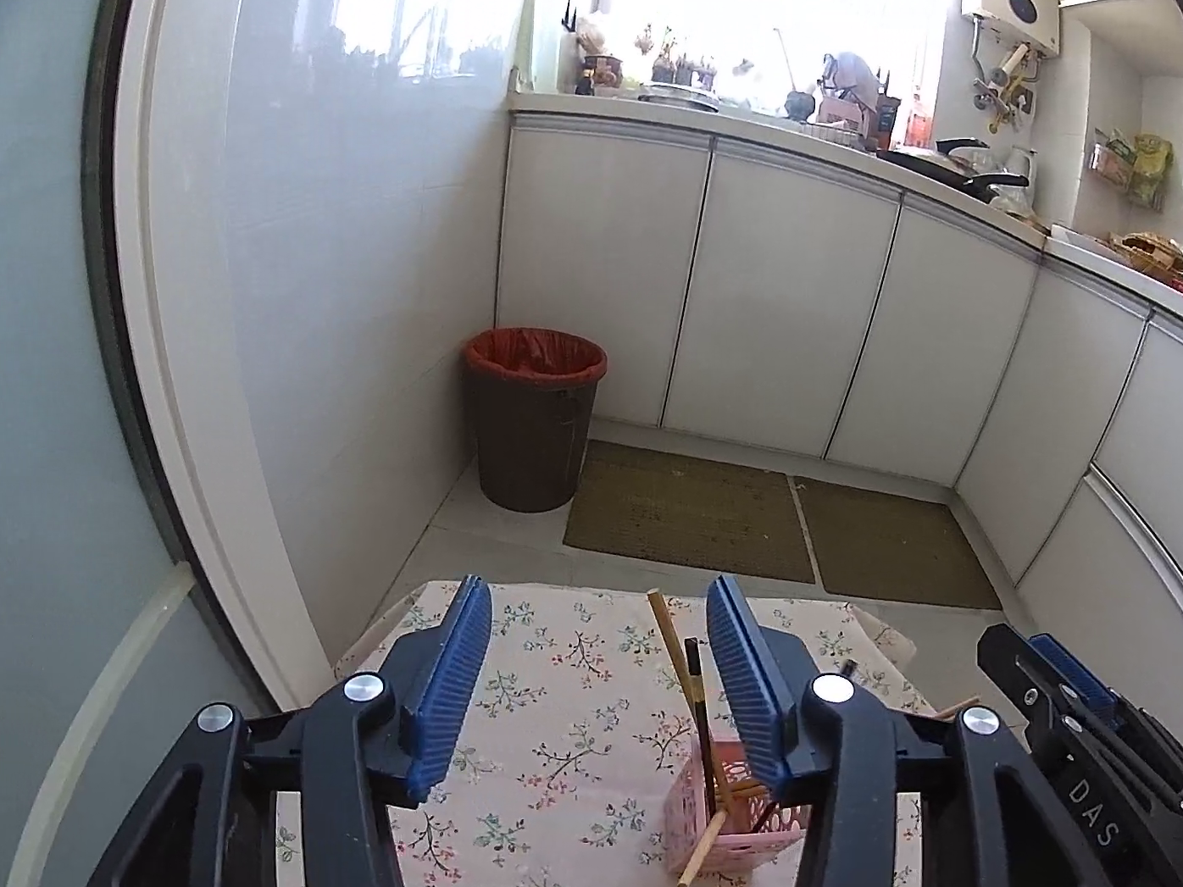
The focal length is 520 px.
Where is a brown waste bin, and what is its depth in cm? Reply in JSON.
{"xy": [529, 379], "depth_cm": 83.3}
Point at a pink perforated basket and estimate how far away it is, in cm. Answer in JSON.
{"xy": [741, 849], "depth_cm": 25.2}
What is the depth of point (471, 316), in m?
0.96
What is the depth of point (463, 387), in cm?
99.5
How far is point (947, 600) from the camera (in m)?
0.91
